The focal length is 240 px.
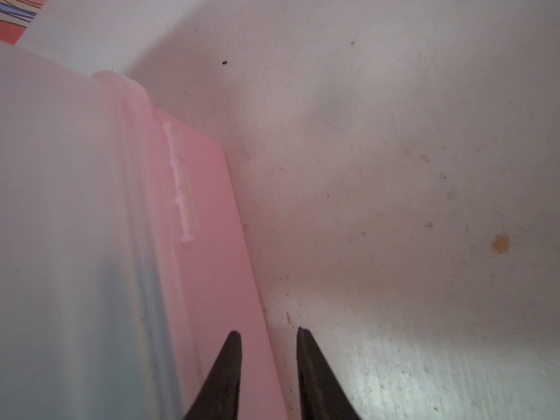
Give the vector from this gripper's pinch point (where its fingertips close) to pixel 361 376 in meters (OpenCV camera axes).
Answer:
(0.051, 0.034, 0.036)

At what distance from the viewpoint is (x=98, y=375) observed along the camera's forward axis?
2.73 inches

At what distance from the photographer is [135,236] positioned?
0.088 metres

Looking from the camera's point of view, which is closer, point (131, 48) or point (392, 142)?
point (392, 142)

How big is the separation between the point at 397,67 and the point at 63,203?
0.159 metres

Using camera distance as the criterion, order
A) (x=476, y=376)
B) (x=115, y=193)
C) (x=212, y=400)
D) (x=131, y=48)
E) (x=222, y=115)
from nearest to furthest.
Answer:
(x=212, y=400), (x=115, y=193), (x=476, y=376), (x=222, y=115), (x=131, y=48)

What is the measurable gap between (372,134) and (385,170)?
20 mm

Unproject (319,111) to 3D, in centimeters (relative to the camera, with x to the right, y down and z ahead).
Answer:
(2.3, -5.6, 14.4)

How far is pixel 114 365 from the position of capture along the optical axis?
0.073m

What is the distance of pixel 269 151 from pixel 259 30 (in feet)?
0.267

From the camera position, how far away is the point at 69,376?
64 mm

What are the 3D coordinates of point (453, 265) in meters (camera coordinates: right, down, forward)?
(0.081, 0.024, 0.115)

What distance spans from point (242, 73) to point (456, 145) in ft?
0.451

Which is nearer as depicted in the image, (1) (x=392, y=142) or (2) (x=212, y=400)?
(2) (x=212, y=400)

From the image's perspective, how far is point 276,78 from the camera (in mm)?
156

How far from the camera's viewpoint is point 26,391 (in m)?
0.057

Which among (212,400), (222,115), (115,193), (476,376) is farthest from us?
(222,115)

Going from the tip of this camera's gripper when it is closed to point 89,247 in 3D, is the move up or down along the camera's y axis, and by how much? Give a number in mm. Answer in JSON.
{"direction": "up", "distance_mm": 38}

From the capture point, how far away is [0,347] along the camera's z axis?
55 millimetres

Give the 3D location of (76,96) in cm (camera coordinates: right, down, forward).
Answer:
(-7.8, -4.1, 8.5)

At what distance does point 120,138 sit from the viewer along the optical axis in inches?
3.68

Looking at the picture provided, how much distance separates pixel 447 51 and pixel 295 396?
0.194 m

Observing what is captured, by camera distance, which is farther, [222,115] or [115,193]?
[222,115]

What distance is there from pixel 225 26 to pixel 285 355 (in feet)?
0.727

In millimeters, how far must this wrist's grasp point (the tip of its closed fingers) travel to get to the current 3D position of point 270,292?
58

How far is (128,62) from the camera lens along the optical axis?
0.225 metres

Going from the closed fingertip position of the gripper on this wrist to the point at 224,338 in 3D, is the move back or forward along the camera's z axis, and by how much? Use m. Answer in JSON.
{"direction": "forward", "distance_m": 0.020}
